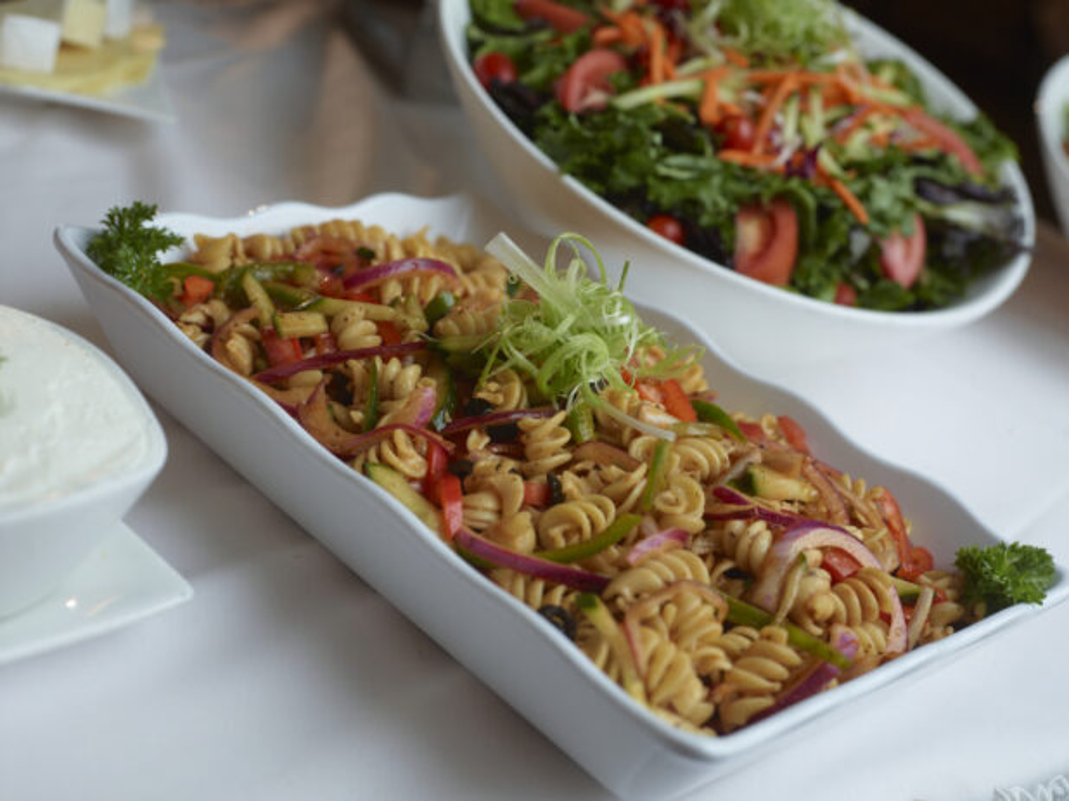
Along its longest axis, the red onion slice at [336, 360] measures 0.078m.
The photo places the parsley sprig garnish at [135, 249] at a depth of 0.790m.
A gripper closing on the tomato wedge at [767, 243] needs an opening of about 0.035m.
